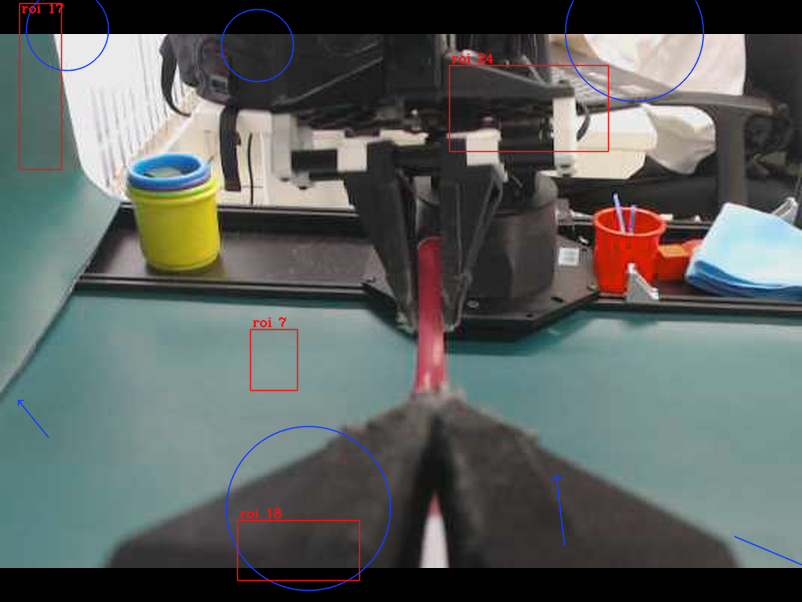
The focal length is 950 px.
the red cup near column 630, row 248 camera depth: 31.8 inches
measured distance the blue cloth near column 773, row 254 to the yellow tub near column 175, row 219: 20.7 inches
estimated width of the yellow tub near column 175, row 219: 2.7 inches
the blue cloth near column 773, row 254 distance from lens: 33.7 inches
